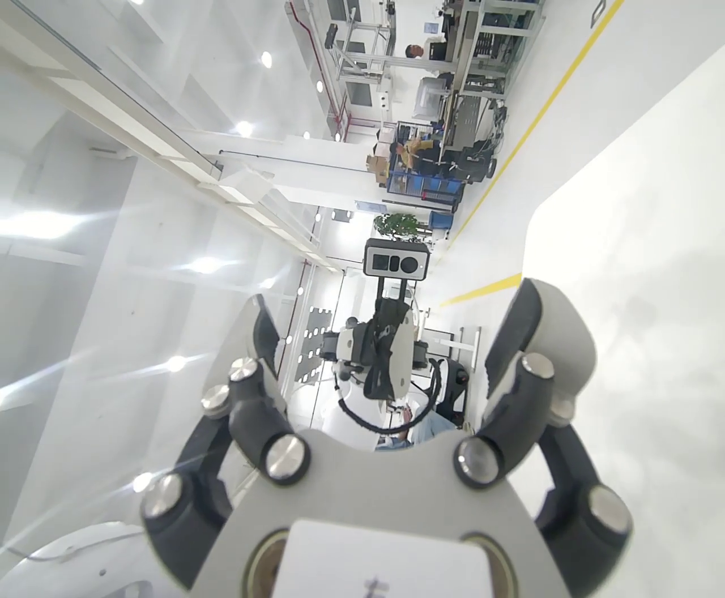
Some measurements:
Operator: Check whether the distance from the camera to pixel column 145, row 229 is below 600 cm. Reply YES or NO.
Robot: YES
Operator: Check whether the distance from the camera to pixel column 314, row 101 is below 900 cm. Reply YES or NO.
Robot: YES
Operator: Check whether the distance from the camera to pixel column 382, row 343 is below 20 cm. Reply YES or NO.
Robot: YES
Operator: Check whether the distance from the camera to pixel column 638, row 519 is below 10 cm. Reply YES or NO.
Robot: NO
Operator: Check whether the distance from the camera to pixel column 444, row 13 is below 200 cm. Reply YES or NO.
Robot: NO
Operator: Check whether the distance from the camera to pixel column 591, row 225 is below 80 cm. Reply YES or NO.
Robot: YES
